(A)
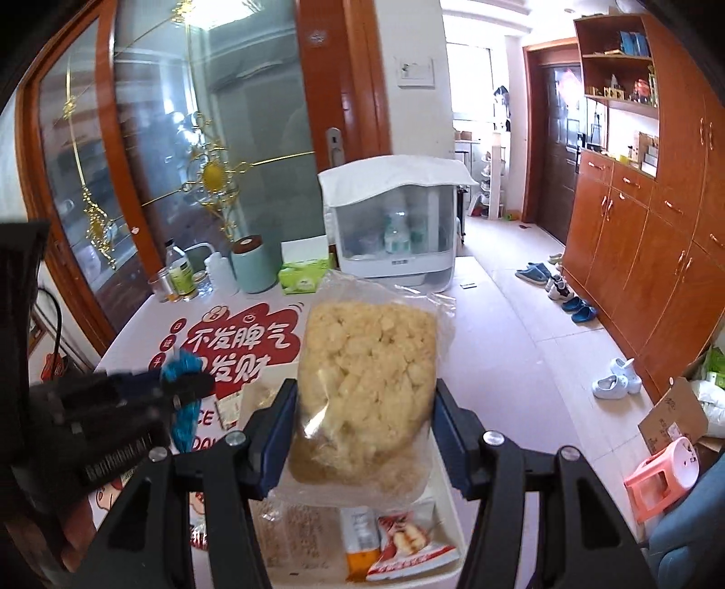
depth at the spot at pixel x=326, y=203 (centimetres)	46.5
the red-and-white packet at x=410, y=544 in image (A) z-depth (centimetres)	20.6
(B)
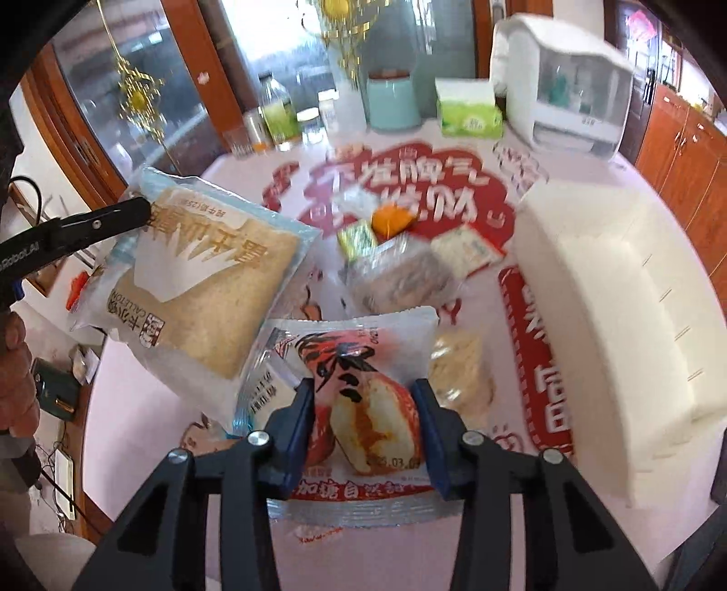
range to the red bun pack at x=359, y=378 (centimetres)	10.0
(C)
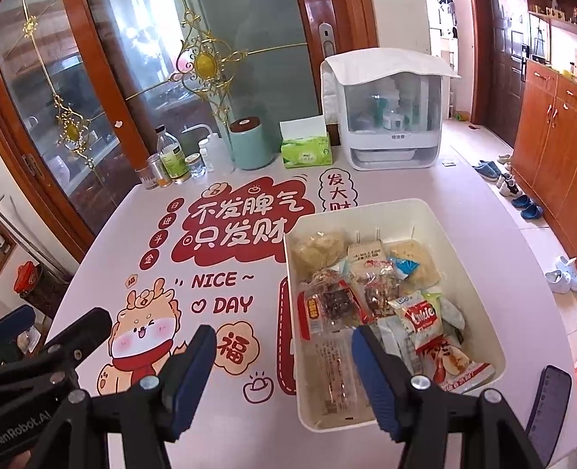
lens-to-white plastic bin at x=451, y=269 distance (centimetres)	33.3
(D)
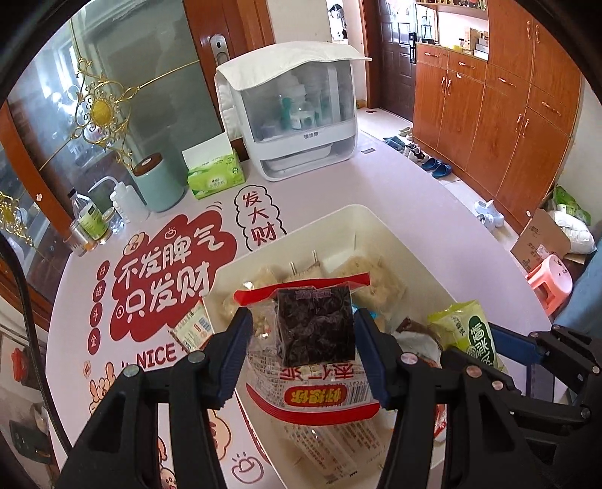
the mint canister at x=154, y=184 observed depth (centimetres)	46.6
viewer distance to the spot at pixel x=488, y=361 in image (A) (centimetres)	45.6
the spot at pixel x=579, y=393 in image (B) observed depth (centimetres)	17.4
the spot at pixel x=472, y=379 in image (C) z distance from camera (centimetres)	21.6
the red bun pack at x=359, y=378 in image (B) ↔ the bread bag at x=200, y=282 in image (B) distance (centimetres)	10.7
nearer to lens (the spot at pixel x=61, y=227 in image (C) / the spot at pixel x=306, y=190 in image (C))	spot at pixel x=306, y=190 in image (C)
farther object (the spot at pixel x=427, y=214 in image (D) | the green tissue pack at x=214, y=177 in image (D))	green tissue pack at x=214, y=177 in image (D)
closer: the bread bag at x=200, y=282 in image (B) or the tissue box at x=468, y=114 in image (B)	bread bag
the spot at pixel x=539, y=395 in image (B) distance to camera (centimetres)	21.0
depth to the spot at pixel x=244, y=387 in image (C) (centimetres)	32.5
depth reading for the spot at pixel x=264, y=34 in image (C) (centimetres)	57.7
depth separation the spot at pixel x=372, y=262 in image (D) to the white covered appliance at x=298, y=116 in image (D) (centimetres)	9.2
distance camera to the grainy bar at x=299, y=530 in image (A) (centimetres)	22.9
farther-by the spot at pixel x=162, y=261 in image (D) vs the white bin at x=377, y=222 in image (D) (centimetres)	13.0
